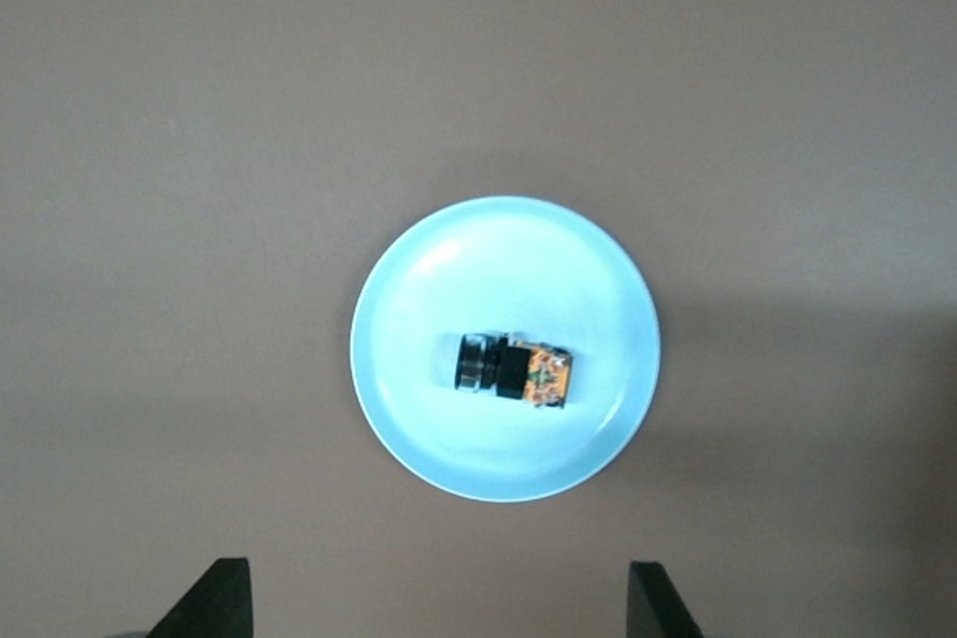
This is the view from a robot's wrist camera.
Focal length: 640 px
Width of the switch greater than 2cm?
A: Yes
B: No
A
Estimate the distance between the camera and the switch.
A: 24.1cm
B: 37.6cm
B
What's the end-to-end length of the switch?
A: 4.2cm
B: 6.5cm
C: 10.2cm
B
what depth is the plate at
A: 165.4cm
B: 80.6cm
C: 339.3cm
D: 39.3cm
D
